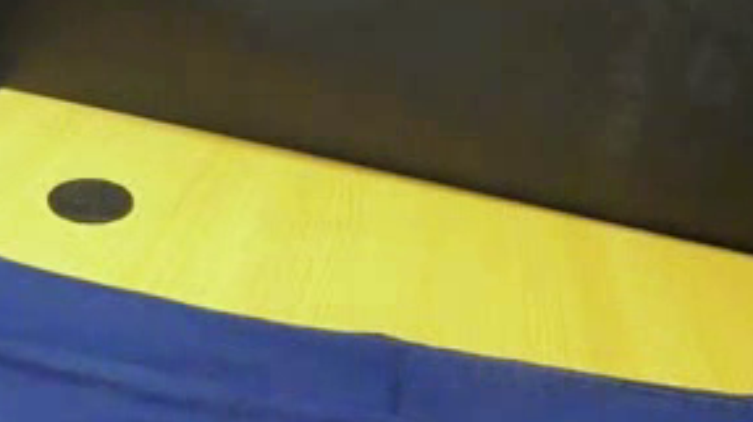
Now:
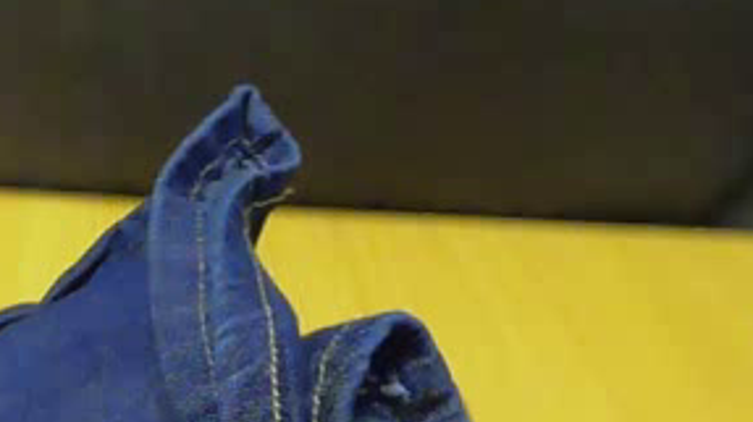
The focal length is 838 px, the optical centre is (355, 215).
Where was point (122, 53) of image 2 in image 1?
[706, 123]
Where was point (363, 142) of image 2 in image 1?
out of view
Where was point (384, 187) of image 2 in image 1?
out of view
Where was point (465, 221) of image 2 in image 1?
out of view
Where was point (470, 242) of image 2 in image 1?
out of view
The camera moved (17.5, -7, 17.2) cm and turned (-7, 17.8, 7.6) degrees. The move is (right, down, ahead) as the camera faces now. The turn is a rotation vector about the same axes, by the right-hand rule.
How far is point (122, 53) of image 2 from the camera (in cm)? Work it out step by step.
Same point in image 1: (706, 123)
Lens distortion: too large to triangulate
Depth by eye ~ 41.7 cm
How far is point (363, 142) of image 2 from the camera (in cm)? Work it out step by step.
Same point in image 1: out of view, so can't triangulate
Depth by eye ~ 49.0 cm
